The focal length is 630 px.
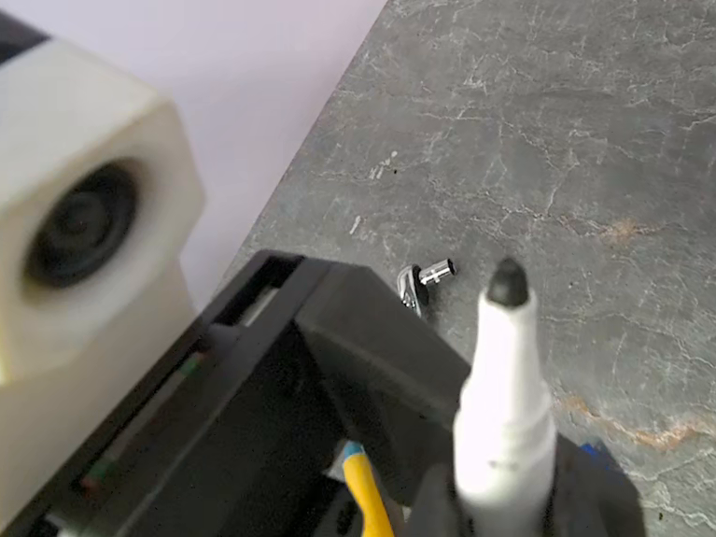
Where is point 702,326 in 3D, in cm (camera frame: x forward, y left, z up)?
(31.3, -18.2, -3.0)

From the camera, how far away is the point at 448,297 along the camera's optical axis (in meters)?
0.466

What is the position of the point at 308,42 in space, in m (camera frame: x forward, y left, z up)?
(0.699, 0.053, 0.237)

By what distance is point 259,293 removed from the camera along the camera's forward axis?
0.171 metres

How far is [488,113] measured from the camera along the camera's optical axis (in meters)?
0.492

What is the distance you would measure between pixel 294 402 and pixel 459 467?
74mm

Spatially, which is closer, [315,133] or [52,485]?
[52,485]

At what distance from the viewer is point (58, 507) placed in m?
0.131

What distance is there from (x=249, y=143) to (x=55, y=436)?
24.47 inches

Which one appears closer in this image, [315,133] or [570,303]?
[570,303]

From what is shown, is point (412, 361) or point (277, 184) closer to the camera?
point (412, 361)

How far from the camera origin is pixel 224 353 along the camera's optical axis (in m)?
0.148

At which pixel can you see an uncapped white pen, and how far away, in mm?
(503, 379), 78 mm

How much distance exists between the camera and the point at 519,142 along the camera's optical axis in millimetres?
455

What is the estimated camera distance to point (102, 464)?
13.6cm

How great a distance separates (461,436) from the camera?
8.6 centimetres

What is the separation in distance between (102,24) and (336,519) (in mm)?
573

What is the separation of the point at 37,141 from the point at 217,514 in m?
0.080
